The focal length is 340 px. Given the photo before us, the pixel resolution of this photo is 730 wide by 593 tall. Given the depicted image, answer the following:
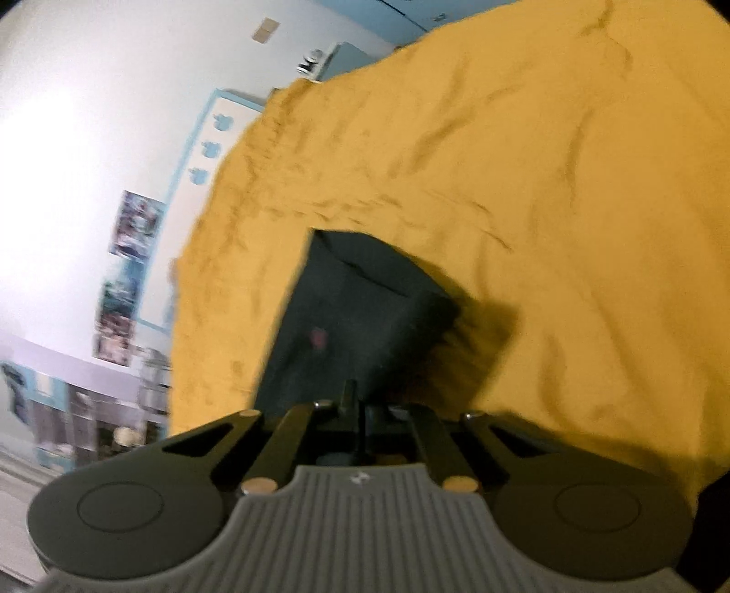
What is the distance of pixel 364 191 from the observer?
0.347 meters

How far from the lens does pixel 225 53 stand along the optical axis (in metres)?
1.427

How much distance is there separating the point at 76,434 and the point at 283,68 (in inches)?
116.41

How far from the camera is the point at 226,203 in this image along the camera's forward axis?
1334 mm

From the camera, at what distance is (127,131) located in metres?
1.424

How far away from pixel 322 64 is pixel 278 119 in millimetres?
497

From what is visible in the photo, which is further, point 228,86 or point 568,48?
point 228,86

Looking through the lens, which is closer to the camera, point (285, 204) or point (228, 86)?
point (285, 204)

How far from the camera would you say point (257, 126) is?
49.68 inches

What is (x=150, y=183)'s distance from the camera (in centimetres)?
162.0

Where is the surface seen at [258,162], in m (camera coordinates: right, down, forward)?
(-0.400, -0.579, 1.229)

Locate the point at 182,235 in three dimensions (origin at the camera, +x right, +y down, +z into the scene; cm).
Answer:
(-103.5, -43.4, 179.2)

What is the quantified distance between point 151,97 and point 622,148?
7.008 ft

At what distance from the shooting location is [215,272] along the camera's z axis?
1.327 meters

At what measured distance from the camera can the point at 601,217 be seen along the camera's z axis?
9.3 centimetres

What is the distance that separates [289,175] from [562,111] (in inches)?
28.22

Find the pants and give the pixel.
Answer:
(361, 319)

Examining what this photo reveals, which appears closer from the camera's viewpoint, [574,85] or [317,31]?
[574,85]
